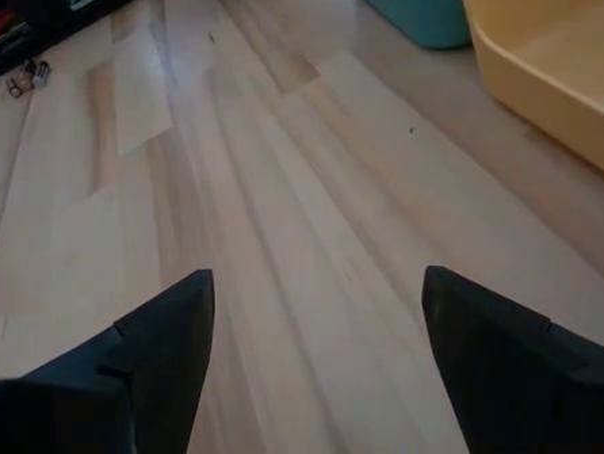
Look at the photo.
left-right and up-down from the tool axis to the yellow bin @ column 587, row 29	13 cm to the right, then 6 cm up.
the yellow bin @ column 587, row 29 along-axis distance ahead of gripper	11 cm.
